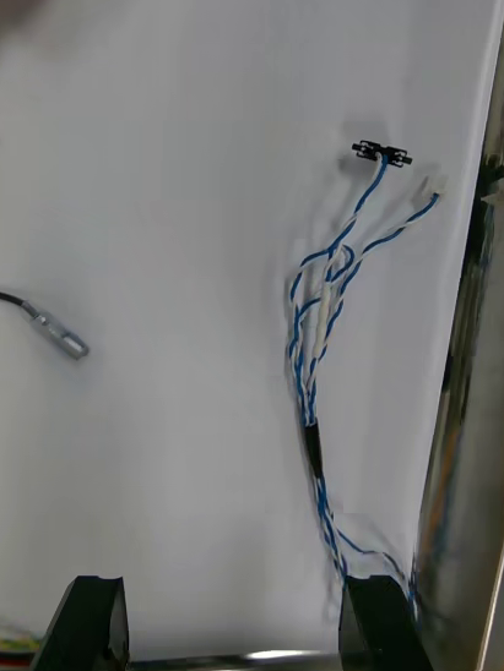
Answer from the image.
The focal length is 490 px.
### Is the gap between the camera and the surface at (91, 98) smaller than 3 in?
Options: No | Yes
No

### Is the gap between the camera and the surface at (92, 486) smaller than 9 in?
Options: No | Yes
Yes

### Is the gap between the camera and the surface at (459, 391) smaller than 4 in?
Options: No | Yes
No

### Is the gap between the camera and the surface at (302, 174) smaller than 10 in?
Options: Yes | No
Yes

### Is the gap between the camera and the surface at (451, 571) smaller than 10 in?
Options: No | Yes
Yes

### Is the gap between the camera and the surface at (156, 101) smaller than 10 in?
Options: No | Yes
Yes

